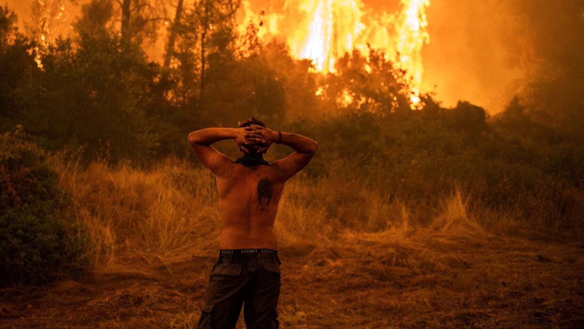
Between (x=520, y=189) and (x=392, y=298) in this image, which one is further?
(x=520, y=189)

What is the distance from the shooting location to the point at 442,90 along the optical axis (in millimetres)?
43875

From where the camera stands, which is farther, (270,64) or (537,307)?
(270,64)

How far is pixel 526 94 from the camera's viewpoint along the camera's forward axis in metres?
29.8

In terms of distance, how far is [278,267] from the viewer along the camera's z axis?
3.37 m

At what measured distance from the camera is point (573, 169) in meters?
14.0

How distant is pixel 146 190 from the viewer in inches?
392

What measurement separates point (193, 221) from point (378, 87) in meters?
16.0

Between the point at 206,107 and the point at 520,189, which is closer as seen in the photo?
the point at 520,189

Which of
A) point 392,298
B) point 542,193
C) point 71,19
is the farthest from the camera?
point 71,19

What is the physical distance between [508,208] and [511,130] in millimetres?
12705

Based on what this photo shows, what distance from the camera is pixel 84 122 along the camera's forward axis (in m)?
13.9

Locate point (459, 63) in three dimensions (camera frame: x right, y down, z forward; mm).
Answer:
(15422, -9308, 44625)

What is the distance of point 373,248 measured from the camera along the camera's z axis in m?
8.52

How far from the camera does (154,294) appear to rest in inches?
248

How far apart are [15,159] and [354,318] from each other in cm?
601

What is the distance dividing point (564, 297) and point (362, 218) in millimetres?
5443

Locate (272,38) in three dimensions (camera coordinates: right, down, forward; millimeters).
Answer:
(-1299, -8536, 33000)

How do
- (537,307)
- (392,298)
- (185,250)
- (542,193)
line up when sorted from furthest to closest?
(542,193)
(185,250)
(392,298)
(537,307)

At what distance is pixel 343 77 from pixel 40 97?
16.6 meters

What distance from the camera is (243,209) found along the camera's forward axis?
3471mm

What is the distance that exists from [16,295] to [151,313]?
1932 millimetres

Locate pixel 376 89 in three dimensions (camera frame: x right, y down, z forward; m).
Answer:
(4.05, -3.59, 23.27)
